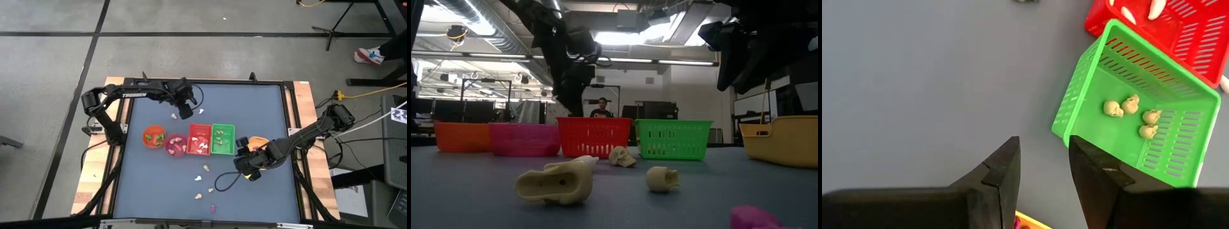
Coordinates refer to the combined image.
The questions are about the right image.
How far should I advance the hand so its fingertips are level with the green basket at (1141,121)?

About 13.2 cm

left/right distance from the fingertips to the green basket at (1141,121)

Right: 12.9 cm

